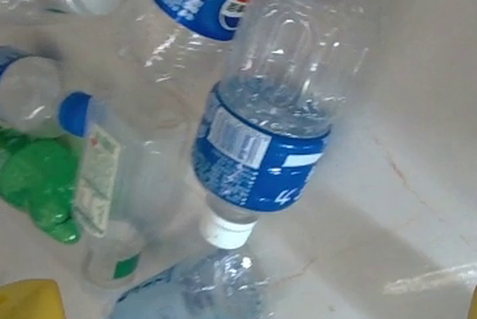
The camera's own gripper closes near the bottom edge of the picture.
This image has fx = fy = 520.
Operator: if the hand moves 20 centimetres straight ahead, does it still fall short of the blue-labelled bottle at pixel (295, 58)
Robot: No
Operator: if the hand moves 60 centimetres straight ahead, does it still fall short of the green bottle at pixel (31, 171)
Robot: No
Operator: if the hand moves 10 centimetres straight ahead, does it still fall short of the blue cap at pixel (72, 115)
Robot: Yes
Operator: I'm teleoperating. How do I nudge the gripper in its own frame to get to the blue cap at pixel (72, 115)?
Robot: Left 13.3 centimetres / down 8.5 centimetres / forward 25.2 centimetres
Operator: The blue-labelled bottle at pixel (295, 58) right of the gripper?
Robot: Yes
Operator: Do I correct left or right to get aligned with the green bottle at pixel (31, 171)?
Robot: Left
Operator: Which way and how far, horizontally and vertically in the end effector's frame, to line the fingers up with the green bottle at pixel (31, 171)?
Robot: Left 17.3 centimetres / down 13.3 centimetres
